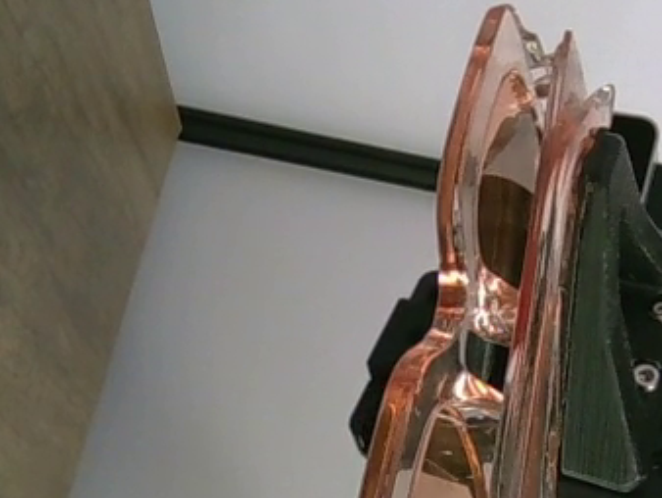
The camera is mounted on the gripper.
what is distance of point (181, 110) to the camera 88.2 cm
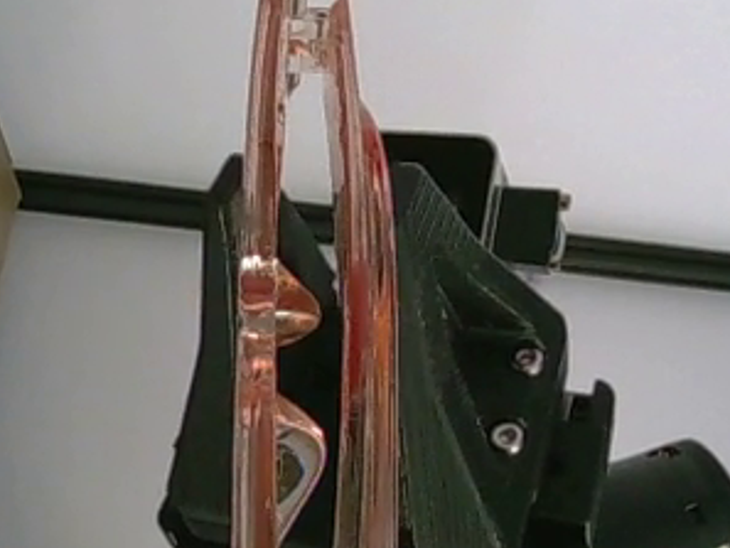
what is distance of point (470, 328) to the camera 21.3 cm
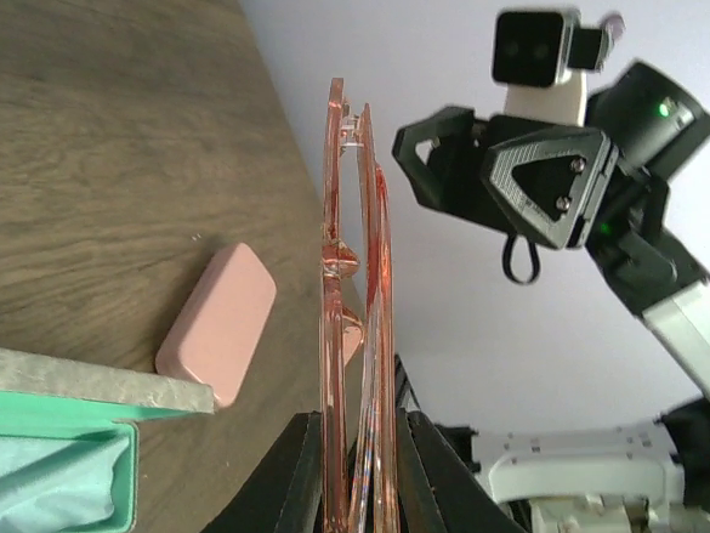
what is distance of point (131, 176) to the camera 40.5 cm
